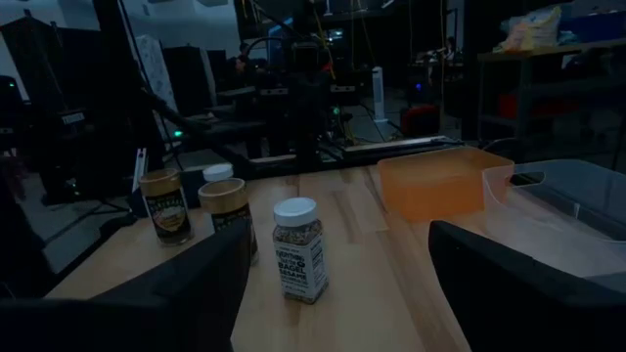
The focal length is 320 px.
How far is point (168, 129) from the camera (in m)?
0.77
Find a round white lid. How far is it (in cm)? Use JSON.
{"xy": [294, 210], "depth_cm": 32.2}
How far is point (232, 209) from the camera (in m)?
0.39
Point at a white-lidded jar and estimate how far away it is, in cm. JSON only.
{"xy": [298, 244], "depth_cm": 32.1}
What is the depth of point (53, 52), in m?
2.58
